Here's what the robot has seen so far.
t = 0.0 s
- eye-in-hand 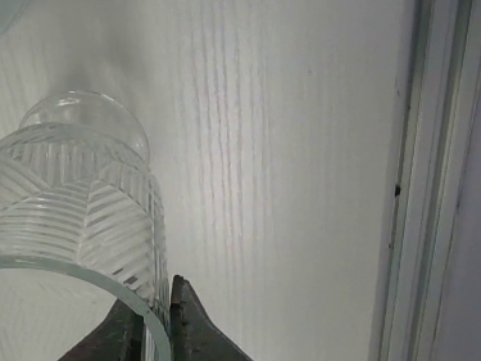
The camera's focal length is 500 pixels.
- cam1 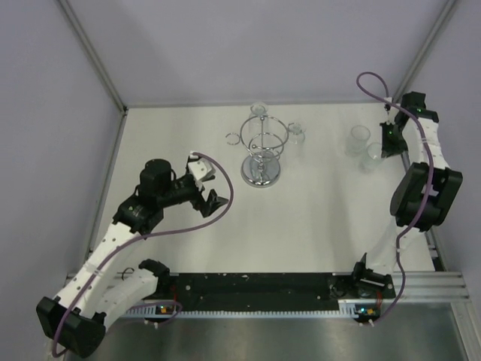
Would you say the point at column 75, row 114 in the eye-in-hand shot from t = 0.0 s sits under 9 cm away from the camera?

no

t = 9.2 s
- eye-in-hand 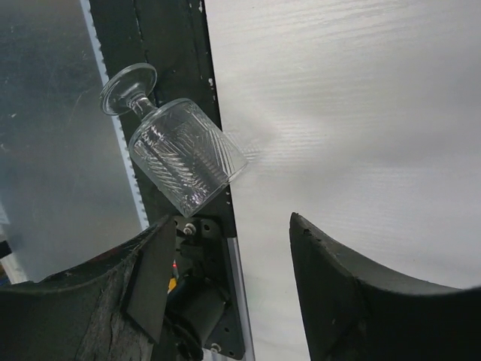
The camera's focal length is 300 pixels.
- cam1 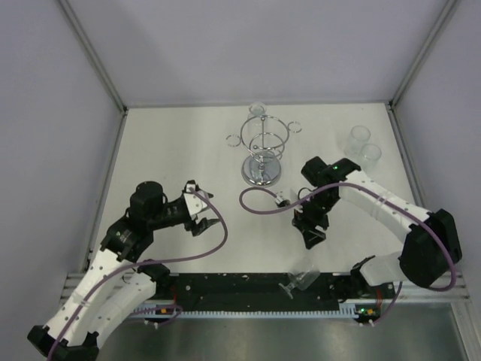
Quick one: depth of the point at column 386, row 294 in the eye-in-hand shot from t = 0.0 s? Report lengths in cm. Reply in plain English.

From the lens, the point at column 386, row 294 in the eye-in-hand shot from t = 0.0 s is about 30.0 cm away.

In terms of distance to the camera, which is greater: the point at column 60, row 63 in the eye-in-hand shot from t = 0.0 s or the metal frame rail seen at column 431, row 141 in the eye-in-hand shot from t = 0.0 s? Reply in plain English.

Between the point at column 60, row 63 in the eye-in-hand shot from t = 0.0 s and the metal frame rail seen at column 431, row 141 in the eye-in-hand shot from t = 0.0 s, the one lying at greater depth is the metal frame rail seen at column 431, row 141 in the eye-in-hand shot from t = 0.0 s.

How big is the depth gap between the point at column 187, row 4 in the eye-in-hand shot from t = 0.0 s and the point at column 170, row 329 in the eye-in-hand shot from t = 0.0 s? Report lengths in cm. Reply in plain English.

The difference in camera distance, the point at column 187, row 4 in the eye-in-hand shot from t = 0.0 s minus the point at column 170, row 329 in the eye-in-hand shot from t = 0.0 s, is 10.7 cm.

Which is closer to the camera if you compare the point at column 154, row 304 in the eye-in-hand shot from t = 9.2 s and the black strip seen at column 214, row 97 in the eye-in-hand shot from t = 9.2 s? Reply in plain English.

Looking at the point at column 154, row 304 in the eye-in-hand shot from t = 9.2 s and the black strip seen at column 214, row 97 in the eye-in-hand shot from t = 9.2 s, the camera sits closer to the point at column 154, row 304 in the eye-in-hand shot from t = 9.2 s.

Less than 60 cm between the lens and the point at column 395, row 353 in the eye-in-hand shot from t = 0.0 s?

yes

